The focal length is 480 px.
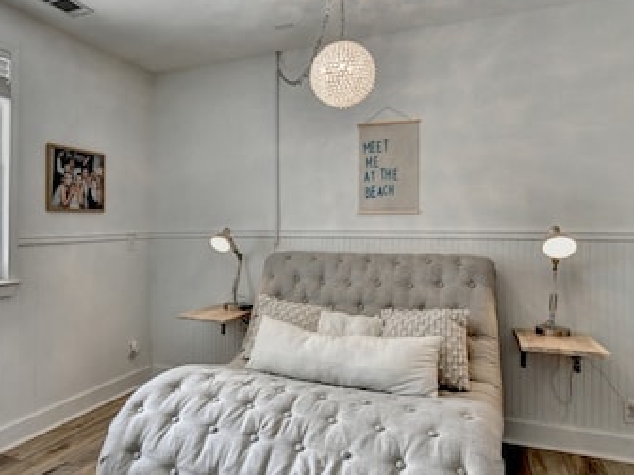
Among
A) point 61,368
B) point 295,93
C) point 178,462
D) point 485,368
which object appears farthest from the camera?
point 295,93

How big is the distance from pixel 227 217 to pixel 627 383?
8.93ft

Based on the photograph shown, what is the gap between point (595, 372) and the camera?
2978 millimetres

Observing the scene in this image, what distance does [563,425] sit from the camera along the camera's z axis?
3.03 m

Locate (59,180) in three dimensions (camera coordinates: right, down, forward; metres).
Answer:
(-1.69, -0.38, 2.96)

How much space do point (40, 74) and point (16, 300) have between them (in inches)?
55.4

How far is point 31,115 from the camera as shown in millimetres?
2754

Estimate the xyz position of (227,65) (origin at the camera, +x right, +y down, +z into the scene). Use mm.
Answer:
(-728, -1363, 3724)

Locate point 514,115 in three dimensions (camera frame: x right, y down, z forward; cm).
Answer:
(117, -75, 310)

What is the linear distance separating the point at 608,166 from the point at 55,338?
3.48 m

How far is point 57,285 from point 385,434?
2.34 meters

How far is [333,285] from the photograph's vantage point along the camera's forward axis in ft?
10.2

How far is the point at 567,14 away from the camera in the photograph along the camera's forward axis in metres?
3.00

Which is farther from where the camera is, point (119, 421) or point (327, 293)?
point (327, 293)

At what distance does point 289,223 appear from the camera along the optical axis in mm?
3593

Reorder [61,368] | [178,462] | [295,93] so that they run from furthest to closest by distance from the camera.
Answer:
[295,93] → [61,368] → [178,462]

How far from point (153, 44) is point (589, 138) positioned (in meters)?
2.84

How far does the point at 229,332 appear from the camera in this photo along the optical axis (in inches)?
146

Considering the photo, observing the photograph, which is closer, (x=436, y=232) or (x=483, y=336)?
(x=483, y=336)

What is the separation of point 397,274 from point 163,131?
2246mm

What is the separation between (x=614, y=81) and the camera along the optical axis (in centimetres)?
294

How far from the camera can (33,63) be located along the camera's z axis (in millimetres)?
2769

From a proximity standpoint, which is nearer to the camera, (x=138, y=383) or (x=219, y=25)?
(x=219, y=25)
